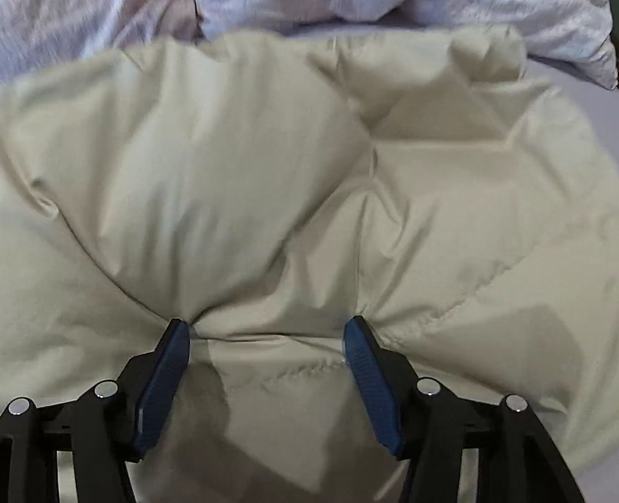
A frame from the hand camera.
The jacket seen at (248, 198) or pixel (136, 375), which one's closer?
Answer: Pixel (136, 375).
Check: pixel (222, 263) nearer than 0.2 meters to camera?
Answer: Yes.
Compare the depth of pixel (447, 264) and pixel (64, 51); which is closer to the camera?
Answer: Pixel (447, 264).
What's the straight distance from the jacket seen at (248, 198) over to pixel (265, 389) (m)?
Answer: 0.067 meters.
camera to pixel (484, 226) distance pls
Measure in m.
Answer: 0.113 meters.
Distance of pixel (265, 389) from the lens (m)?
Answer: 0.107 meters.
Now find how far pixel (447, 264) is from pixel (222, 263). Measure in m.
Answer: 0.080 meters.
